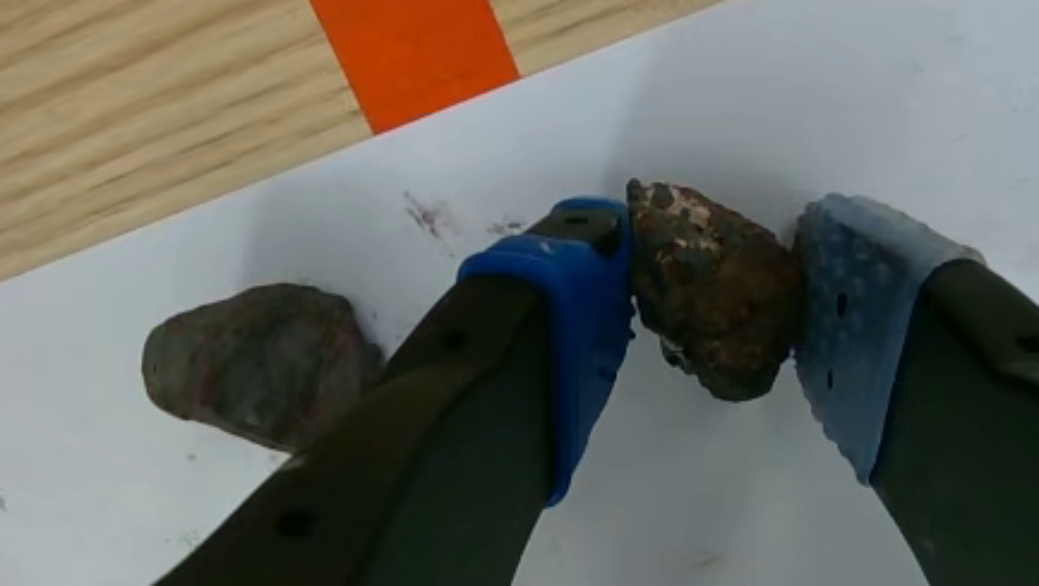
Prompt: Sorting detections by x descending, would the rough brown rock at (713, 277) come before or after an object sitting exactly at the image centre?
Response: before

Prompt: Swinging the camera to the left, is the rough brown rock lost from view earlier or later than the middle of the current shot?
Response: earlier

